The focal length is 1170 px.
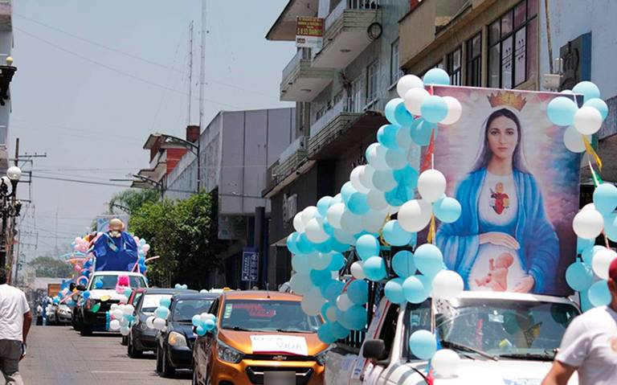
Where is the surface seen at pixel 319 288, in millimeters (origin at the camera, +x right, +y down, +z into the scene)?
(106, 937, 11461)

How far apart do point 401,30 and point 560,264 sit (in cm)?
2164

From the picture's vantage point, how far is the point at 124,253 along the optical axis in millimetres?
37375

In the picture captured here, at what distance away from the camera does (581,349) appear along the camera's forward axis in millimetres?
6113

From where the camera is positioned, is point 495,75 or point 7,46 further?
point 7,46

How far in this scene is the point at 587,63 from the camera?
19.1 metres

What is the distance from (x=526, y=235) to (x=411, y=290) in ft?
5.73

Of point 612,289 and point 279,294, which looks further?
point 279,294

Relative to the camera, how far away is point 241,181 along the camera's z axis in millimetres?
64000

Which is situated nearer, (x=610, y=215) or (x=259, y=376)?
(x=610, y=215)

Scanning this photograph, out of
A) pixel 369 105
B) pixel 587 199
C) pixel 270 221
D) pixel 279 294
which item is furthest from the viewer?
pixel 270 221

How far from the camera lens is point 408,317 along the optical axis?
9102 millimetres

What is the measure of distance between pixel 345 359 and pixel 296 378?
4210mm

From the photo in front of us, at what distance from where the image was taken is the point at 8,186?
122 feet

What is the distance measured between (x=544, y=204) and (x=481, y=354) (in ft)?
6.35

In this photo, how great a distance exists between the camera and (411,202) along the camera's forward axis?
8.83 m

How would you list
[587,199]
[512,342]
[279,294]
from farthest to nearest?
[279,294] → [587,199] → [512,342]

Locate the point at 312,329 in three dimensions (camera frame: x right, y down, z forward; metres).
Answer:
(0.06, 1.84, 15.63)

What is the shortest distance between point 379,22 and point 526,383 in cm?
2874

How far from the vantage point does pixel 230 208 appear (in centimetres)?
6425

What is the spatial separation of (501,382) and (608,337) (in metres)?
1.95

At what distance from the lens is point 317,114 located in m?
46.9

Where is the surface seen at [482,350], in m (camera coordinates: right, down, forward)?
(1.30, 1.18, 8.71)
